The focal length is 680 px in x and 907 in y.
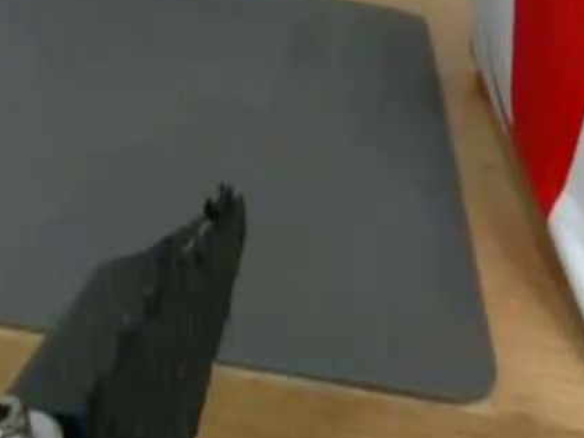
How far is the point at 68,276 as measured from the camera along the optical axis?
0.20m

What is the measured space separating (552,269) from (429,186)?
2.40 inches

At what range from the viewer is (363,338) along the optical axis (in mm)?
194

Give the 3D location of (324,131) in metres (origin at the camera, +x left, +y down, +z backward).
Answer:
(-0.016, -0.029, -0.309)

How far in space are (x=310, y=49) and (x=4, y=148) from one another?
0.19 m

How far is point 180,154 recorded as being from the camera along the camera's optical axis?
273 mm

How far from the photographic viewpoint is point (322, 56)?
0.40 metres

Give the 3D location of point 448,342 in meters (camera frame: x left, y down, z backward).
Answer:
(-0.046, 0.027, -0.195)

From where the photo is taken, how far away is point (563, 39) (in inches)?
8.04

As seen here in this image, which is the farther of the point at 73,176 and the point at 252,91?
the point at 252,91

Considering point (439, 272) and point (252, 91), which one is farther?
point (252, 91)

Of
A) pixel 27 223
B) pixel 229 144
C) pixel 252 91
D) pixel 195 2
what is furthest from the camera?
pixel 195 2

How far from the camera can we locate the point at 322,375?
179mm

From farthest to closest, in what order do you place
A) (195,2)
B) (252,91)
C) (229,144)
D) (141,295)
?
(195,2), (252,91), (229,144), (141,295)

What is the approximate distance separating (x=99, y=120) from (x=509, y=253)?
0.544ft

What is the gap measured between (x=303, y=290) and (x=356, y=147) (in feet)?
0.34

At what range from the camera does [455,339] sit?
19.6 centimetres

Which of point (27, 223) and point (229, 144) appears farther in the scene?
point (229, 144)

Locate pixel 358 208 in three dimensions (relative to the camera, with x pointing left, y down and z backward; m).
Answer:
(-0.026, -0.003, -0.256)

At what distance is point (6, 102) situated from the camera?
0.29m

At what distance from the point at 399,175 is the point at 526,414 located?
124 mm

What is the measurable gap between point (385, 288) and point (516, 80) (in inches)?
3.12

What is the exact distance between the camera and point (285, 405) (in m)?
0.18
